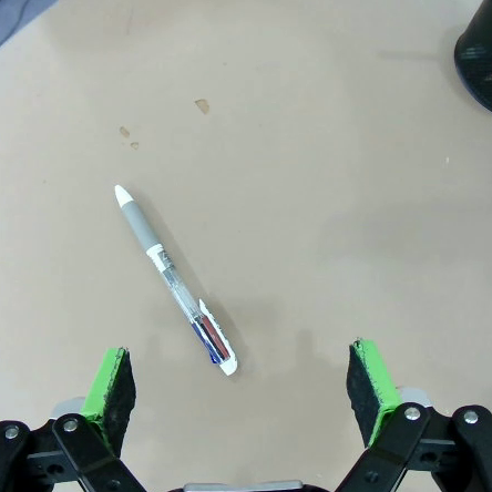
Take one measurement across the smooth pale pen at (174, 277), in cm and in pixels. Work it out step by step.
True size ≈ 14.0 cm
Edge pixels: (117, 185), (233, 372)
Apparent size = sqrt((233 - 117)^2 + (372 - 185)^2) = 220 px
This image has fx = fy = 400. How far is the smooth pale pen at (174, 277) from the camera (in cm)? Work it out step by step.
Depth = focal length * true size / apparent size = 400 * 14.0 / 220 = 25.5 cm
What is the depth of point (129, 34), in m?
0.280
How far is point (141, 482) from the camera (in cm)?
23.8
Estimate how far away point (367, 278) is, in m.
0.235
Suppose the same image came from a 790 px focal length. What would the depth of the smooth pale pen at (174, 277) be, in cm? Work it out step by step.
Depth = focal length * true size / apparent size = 790 * 14.0 / 220 = 50.3 cm
